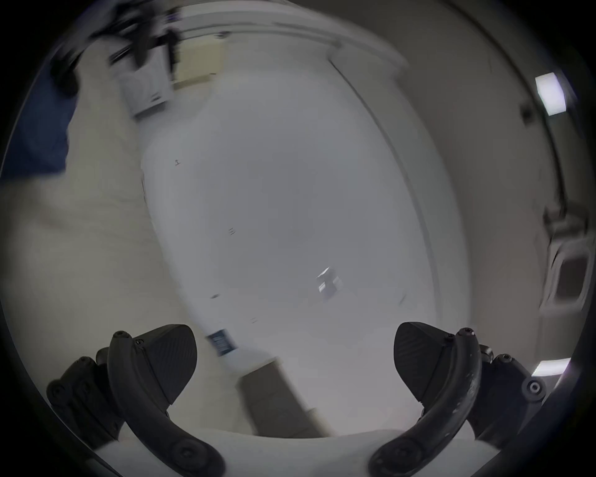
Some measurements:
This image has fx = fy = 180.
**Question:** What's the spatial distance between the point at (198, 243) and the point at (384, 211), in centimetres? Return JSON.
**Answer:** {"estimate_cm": 171.7}

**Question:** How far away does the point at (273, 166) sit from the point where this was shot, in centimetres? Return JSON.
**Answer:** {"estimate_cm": 126.7}

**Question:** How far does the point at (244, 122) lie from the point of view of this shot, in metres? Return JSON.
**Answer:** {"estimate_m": 1.203}

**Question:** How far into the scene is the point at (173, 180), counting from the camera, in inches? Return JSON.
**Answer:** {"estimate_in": 38.3}

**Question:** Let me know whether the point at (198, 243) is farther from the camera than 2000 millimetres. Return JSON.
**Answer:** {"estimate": false}

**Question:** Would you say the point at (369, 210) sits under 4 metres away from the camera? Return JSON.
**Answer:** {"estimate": true}

